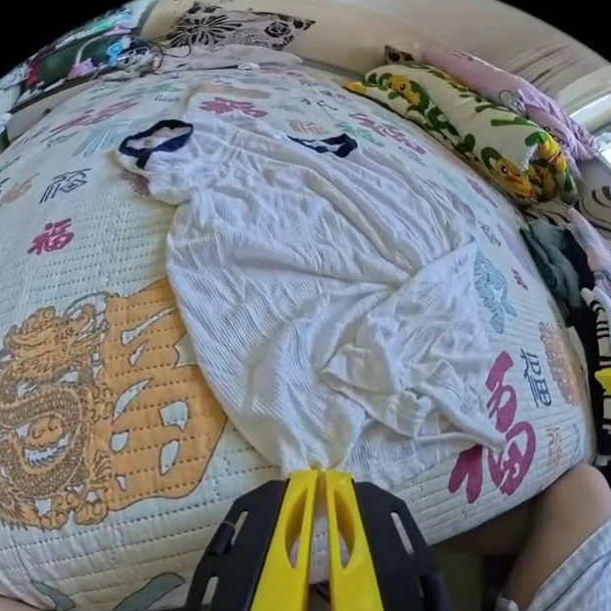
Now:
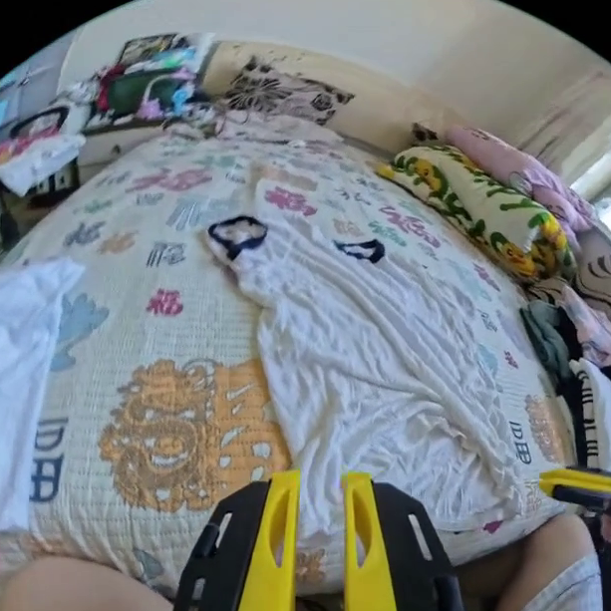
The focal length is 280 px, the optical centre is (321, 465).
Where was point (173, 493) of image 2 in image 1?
[56, 502]
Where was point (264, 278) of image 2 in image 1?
[184, 176]
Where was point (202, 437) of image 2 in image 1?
[88, 407]
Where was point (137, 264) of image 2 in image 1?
[29, 206]
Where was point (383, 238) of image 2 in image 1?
[354, 136]
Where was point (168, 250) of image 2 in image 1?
[68, 179]
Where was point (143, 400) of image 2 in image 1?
[14, 371]
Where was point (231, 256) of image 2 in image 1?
[142, 162]
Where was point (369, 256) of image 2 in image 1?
[335, 150]
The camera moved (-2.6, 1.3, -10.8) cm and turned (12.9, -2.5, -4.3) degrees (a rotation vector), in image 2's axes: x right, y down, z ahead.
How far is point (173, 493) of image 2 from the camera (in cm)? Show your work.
In image 1: (56, 502)
Lens distortion: too large to triangulate
Depth: about 23.3 cm
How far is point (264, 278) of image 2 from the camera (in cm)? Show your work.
In image 1: (184, 176)
Lens distortion: too large to triangulate
Depth: about 34.0 cm
